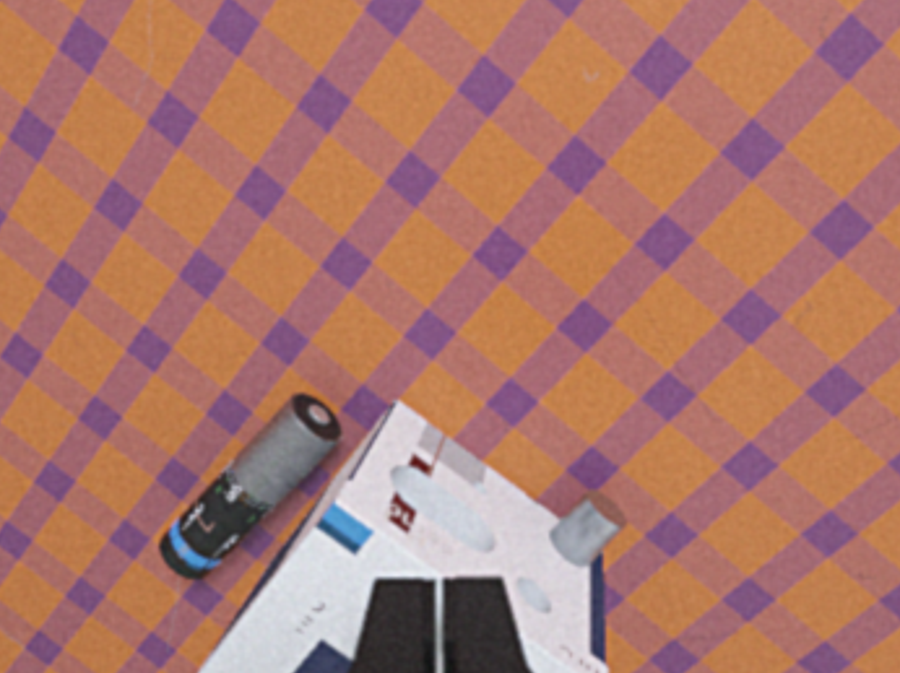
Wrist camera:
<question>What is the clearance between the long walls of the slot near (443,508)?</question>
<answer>approximately 1.7 cm</answer>
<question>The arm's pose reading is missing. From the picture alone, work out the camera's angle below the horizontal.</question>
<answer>approximately 71 degrees</answer>
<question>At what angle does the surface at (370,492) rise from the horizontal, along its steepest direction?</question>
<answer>approximately 90 degrees</answer>
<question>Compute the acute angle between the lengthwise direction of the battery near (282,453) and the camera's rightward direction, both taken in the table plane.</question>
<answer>approximately 48 degrees</answer>
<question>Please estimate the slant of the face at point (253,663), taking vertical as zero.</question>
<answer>approximately 90 degrees</answer>
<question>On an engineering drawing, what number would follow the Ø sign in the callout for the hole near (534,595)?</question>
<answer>approximately 1.1 cm</answer>
